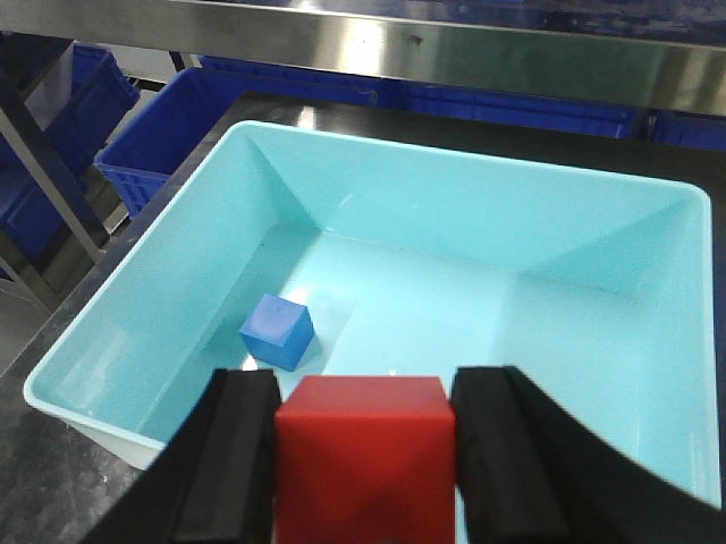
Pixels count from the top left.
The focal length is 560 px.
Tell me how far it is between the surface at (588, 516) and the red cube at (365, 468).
4.6 centimeters
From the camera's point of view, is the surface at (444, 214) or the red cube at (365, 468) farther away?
the surface at (444, 214)
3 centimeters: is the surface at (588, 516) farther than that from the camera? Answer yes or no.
yes
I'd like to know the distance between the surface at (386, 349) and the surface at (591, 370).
13.4 centimeters
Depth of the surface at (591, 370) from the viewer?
36.4 centimeters
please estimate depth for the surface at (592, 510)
6.6 centimeters
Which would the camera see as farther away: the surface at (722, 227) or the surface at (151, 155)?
the surface at (151, 155)
